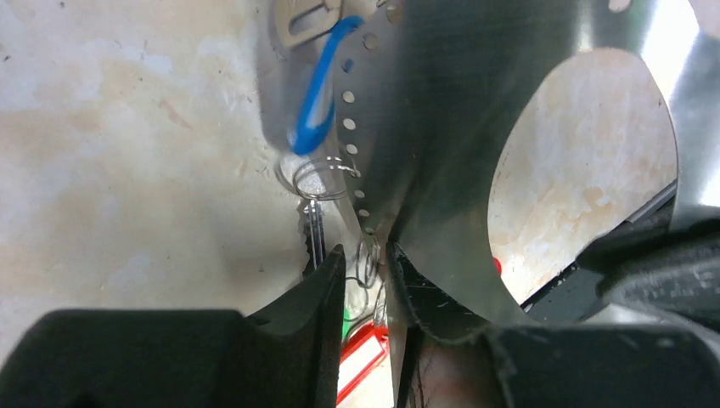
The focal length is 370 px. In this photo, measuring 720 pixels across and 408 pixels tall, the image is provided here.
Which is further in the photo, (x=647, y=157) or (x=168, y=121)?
(x=647, y=157)

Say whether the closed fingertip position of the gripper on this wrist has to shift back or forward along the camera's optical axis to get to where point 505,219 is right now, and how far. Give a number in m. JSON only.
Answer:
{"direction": "forward", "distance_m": 0.062}

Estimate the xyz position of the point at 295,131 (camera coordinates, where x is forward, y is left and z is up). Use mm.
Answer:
(131, 25, 26)

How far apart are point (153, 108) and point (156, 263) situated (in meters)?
0.048

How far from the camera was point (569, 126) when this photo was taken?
0.227 meters

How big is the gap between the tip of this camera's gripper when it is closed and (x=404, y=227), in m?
0.019

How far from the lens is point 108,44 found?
0.320 feet

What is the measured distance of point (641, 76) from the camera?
0.265 m

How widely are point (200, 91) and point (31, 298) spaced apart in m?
0.074

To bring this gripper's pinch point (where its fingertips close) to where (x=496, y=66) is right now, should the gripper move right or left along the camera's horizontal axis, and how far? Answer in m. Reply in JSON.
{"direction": "right", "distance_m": 0.041}

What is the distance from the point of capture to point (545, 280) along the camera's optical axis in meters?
0.251

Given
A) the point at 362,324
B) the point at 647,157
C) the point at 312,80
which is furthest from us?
the point at 647,157

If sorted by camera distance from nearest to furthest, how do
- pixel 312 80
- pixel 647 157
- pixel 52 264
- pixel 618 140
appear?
pixel 52 264 < pixel 312 80 < pixel 618 140 < pixel 647 157

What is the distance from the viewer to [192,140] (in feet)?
0.372

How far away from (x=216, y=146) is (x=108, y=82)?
3.3cm

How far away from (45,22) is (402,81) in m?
0.097

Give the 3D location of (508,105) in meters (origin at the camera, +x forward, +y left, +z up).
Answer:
(0.123, -0.048, 0.033)

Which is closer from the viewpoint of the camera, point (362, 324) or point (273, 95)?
point (273, 95)

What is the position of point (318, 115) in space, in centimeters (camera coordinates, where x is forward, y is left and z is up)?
(13.0, 1.7, 3.1)

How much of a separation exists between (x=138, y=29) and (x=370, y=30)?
6.7 centimetres

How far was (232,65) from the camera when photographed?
11.5cm

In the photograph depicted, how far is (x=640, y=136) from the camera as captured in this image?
0.285m

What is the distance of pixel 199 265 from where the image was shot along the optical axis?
123mm

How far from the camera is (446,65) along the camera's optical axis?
0.384 feet

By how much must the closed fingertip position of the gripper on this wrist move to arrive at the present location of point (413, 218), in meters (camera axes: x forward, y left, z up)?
(0.001, -0.019, 0.013)

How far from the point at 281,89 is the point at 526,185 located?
155 millimetres
